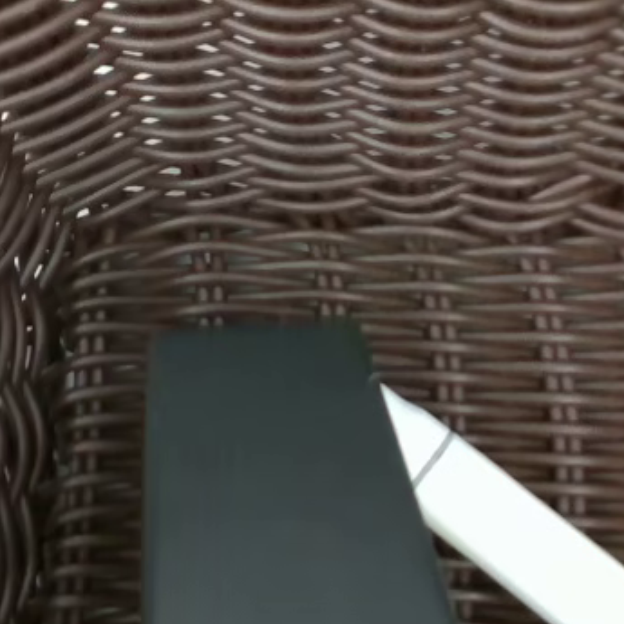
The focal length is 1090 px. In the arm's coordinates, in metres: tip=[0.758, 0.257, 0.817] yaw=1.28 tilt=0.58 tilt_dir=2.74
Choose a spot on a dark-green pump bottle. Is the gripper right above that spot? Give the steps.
Dark-green pump bottle: at (284, 518)
Where the gripper would land: (296, 575)
Gap right in the picture: about -0.001 m
Gap up in the picture: about 0.006 m
Picture right, in the arm's axes = (cos(yaw), sin(yaw)) = (cos(1.28), sin(1.28)) = (0.287, 0.958)
Picture up, in the arm's axes = (-sin(yaw), cos(yaw)) = (-0.958, 0.287)
Move = gap right * picture right + gap up * picture up = -0.001 * (0.287, 0.958) + 0.006 * (-0.958, 0.287) = (-0.006, 0.001) m
Goal = tip + move = (0.758, 0.257) + (-0.006, 0.001) = (0.752, 0.258) m
Distance to move = sqrt((-0.006)^2 + 0.001^2) = 0.006 m
Lined up (within 0.02 m)? 0.006 < 0.02, so yes
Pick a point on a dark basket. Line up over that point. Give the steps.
Dark basket: at (404, 84)
Where the gripper would land: (296, 575)
Gap right in the picture: about 0.024 m
Gap up in the picture: about 0.078 m
Picture right, in the arm's axes = (cos(yaw), sin(yaw)) = (cos(1.28), sin(1.28)) = (0.287, 0.958)
Picture up, in the arm's axes = (-sin(yaw), cos(yaw)) = (-0.958, 0.287)
Move = gap right * picture right + gap up * picture up = 0.024 * (0.287, 0.958) + 0.078 * (-0.958, 0.287) = (-0.068, 0.045) m
Goal = tip + move = (0.758, 0.257) + (-0.068, 0.045) = (0.690, 0.302) m
Distance to move = sqrt((-0.068)^2 + 0.045^2) = 0.082 m
Already lined up (within 0.02 m)? 0.082 >= 0.02, so no
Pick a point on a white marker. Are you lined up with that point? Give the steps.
White marker: at (530, 545)
Where the gripper would land: (296, 575)
Gap right in the picture: about 0.047 m
Gap up in the picture: about 0.000 m
Picture right, in the arm's axes = (cos(yaw), sin(yaw)) = (cos(1.28), sin(1.28)) = (0.287, 0.958)
Picture up, in the arm's axes = (-sin(yaw), cos(yaw)) = (-0.958, 0.287)
Move = gap right * picture right + gap up * picture up = 0.047 * (0.287, 0.958) + 0.000 * (-0.958, 0.287) = (0.013, 0.045) m
Goal = tip + move = (0.758, 0.257) + (0.013, 0.045) = (0.771, 0.302) m
Distance to move = sqrt(0.013^2 + 0.045^2) = 0.047 m
Lined up (within 0.02 m)? 0.047 >= 0.02, so no
